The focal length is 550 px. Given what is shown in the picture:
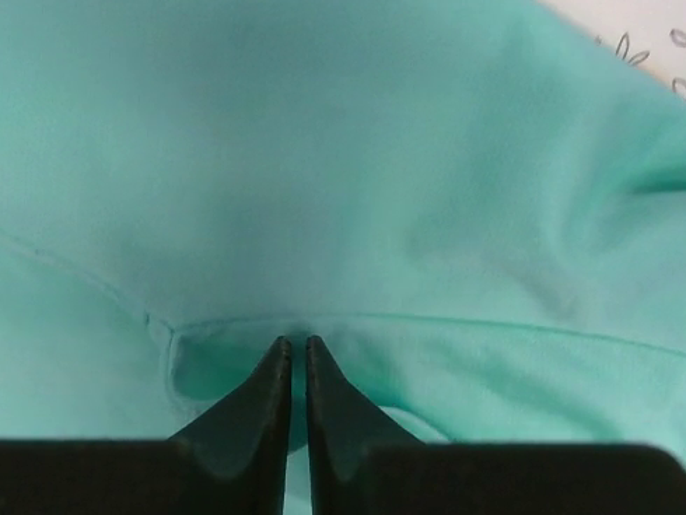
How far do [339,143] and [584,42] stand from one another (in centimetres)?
6.1

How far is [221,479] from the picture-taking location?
4.1 cm

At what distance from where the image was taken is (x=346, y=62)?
0.131 meters

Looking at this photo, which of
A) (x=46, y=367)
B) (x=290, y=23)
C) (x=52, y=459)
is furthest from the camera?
(x=46, y=367)

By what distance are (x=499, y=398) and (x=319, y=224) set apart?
76 millimetres

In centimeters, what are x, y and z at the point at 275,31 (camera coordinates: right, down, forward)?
(-1.6, -5.2, 12.7)

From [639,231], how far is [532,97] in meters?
0.047

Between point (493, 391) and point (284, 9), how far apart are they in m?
0.119

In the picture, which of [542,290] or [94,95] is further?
[542,290]

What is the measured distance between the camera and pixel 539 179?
143 mm

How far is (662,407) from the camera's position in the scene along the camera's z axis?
170mm

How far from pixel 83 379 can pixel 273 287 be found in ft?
0.212

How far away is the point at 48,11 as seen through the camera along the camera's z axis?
12.2 cm

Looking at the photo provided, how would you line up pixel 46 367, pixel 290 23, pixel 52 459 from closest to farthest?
pixel 52 459
pixel 290 23
pixel 46 367

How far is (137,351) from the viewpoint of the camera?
0.506 ft

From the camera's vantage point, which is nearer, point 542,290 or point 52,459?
point 52,459

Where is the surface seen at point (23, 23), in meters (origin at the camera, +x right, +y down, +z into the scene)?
(-0.073, -0.054, 0.122)

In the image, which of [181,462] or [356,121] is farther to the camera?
[356,121]

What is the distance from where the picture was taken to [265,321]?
153 millimetres

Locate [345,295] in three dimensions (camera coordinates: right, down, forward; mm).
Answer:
(0, 11, 153)

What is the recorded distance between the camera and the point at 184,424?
164mm

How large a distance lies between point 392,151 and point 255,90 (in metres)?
0.037

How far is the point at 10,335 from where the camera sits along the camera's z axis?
0.149 metres
